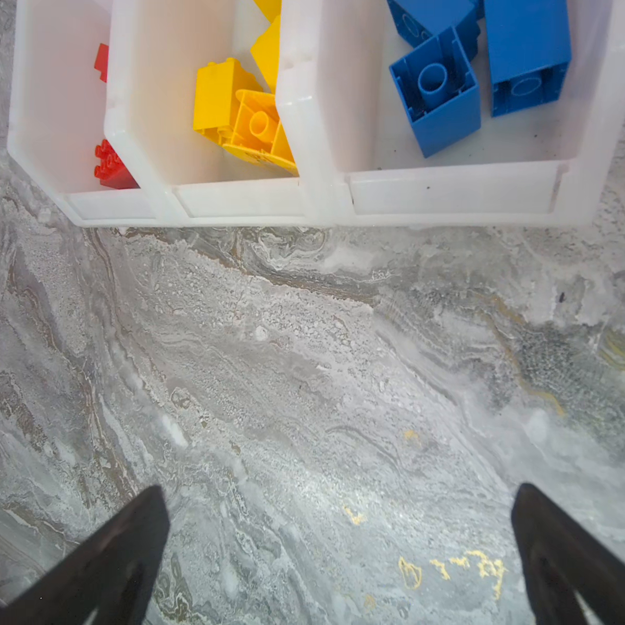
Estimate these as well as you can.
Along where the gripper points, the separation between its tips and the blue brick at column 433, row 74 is 13.0 centimetres.
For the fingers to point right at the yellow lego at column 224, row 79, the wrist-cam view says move up.
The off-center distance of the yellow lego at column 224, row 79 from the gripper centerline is 6.9 centimetres to the left.
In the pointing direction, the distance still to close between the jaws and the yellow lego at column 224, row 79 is 20.0 centimetres.
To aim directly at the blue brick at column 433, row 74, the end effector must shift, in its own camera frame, up.
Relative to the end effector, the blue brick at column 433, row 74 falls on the right.
